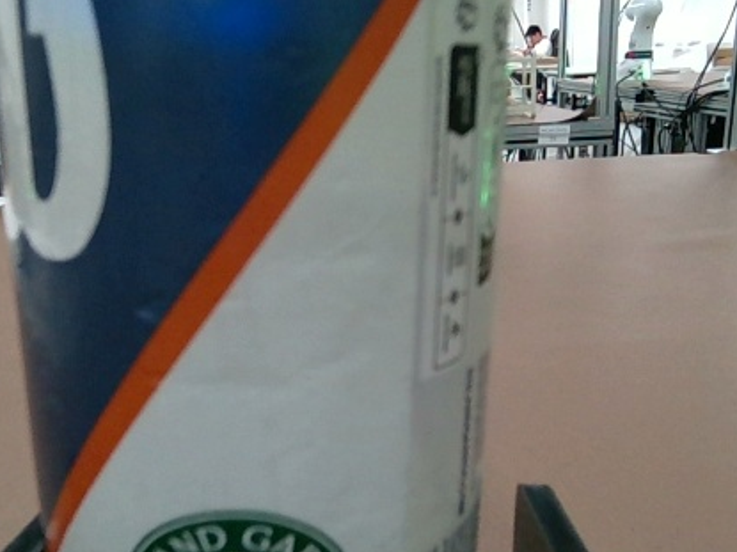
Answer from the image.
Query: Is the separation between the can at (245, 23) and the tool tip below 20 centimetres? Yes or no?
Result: yes
